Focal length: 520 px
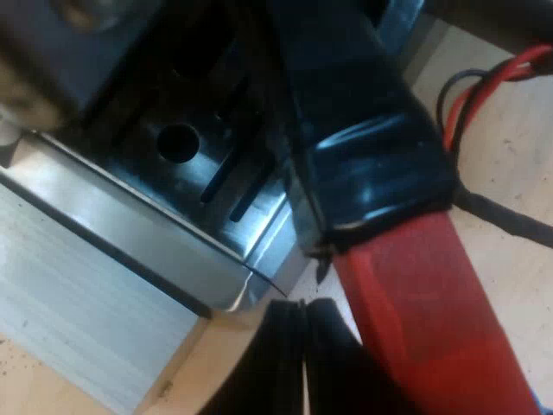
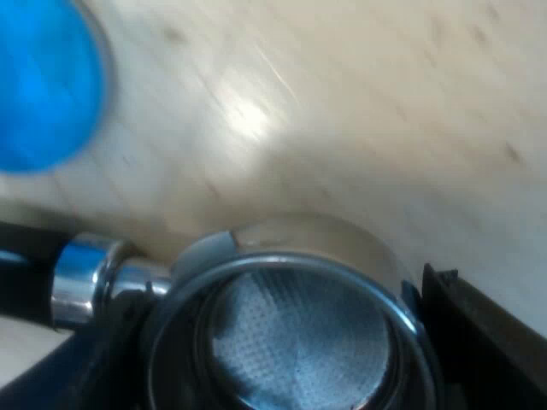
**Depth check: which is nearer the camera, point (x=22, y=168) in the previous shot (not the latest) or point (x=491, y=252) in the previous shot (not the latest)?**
point (x=22, y=168) in the previous shot (not the latest)

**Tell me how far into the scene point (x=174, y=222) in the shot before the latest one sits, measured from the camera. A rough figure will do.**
0.22m

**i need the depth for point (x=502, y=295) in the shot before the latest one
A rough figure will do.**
0.28m

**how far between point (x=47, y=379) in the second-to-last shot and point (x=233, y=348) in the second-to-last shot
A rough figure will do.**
0.09m

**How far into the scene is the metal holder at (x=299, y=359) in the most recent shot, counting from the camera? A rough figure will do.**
0.12m

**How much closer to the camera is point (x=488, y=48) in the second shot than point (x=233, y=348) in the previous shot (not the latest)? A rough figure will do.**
0.16m

